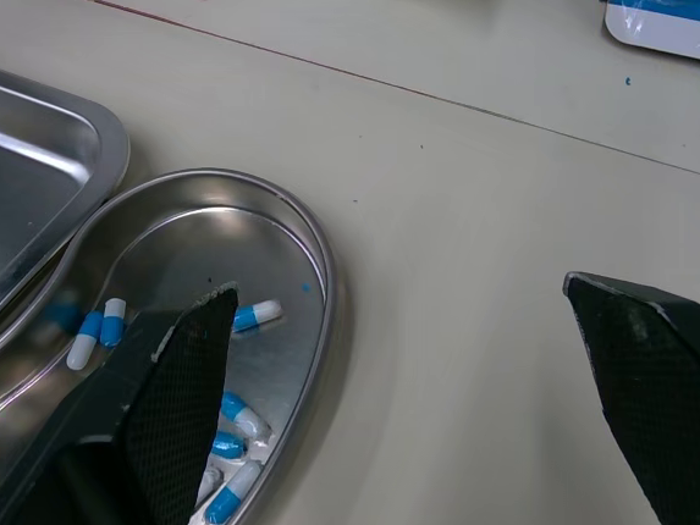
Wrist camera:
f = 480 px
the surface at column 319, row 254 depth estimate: 0.18 m
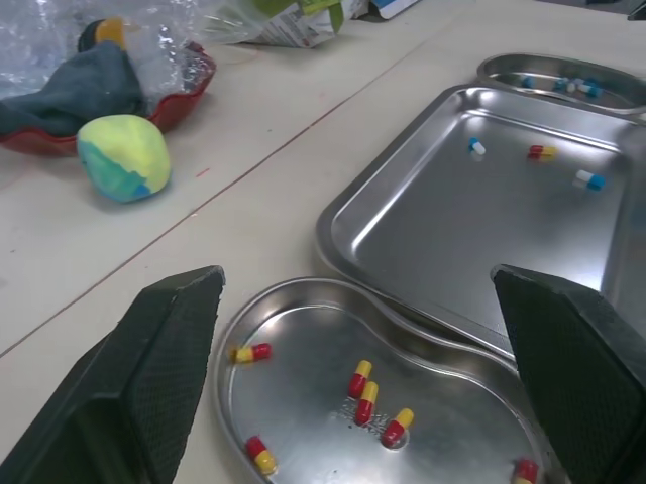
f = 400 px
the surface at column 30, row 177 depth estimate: 0.35 m
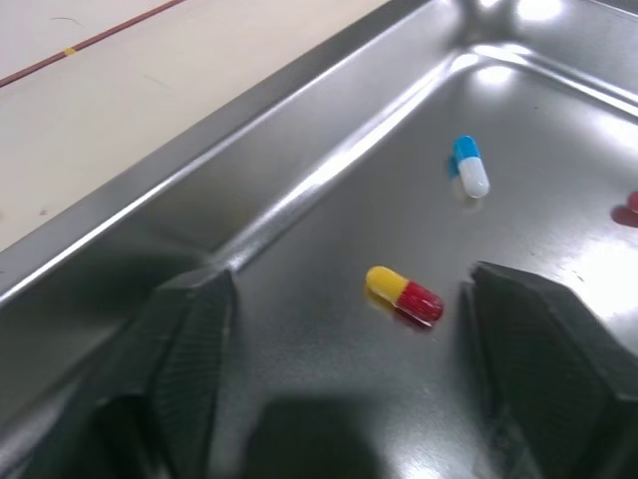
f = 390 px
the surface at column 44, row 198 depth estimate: 0.12 m
